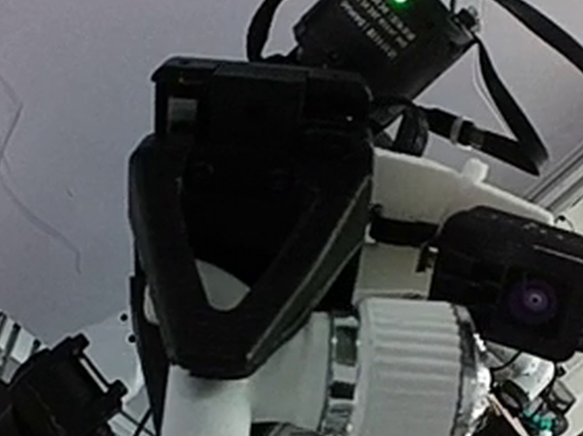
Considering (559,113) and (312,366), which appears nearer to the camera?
(312,366)

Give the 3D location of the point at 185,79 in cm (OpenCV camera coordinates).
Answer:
(-3.1, -4.1, 20.3)

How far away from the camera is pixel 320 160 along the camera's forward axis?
0.192m

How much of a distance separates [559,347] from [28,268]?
23.42 inches

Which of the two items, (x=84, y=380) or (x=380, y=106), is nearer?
(x=380, y=106)

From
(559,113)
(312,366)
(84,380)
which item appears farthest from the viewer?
(559,113)

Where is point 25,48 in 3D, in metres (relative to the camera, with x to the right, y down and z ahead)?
(-0.239, -0.157, 0.601)

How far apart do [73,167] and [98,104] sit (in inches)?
2.58

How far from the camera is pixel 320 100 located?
0.656ft

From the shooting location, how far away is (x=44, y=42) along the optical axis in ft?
1.975

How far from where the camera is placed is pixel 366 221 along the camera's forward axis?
0.622 feet

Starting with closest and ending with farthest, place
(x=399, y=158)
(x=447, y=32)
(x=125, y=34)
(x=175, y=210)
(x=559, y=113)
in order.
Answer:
(x=175, y=210) → (x=399, y=158) → (x=447, y=32) → (x=125, y=34) → (x=559, y=113)

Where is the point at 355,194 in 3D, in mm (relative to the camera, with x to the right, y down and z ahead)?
(17, -6, 183)

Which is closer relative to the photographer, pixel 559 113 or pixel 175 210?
pixel 175 210

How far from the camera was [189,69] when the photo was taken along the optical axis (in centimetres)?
20.2

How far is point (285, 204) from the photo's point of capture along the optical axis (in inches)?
7.44

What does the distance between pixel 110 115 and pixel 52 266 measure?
0.168 metres

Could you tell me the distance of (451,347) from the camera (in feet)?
0.493

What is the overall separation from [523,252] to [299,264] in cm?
7.1

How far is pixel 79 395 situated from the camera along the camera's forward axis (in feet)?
1.639

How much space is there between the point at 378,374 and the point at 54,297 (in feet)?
1.999

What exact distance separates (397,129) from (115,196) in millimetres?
432

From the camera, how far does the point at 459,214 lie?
0.205 metres
